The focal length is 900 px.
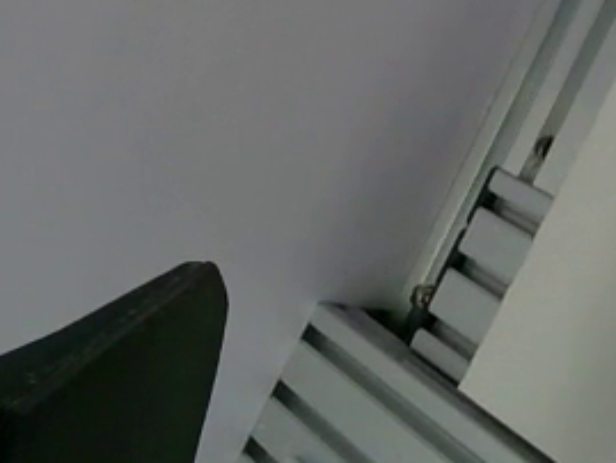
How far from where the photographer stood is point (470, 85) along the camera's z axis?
404mm

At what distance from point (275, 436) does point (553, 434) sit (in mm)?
137

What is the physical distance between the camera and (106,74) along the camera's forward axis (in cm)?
29.5

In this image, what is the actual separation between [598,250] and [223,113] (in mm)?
148

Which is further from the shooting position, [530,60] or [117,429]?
[530,60]

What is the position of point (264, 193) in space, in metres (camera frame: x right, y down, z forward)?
(-0.016, -0.015, 0.361)

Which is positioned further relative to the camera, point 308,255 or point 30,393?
point 308,255

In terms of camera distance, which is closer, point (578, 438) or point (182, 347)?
point (182, 347)

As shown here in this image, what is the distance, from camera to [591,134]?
0.336 meters

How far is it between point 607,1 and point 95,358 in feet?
0.999

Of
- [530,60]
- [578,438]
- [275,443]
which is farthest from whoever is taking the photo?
[275,443]

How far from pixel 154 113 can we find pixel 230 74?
0.030 meters

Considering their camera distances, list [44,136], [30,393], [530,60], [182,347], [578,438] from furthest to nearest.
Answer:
[530,60] → [578,438] → [44,136] → [182,347] → [30,393]

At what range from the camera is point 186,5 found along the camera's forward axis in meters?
0.301

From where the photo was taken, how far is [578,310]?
0.328 meters

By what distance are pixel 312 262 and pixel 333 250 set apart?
11mm

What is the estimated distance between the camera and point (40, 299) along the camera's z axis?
12.58 inches

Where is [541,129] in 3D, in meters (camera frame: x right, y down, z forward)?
(0.100, -0.044, 0.374)

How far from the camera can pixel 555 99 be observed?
36.9cm

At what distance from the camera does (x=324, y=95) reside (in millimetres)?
355

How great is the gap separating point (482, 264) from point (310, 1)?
0.135 metres

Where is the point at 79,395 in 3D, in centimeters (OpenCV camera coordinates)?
(-2.4, 1.8, 10.4)

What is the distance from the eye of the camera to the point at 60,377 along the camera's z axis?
0.102 meters
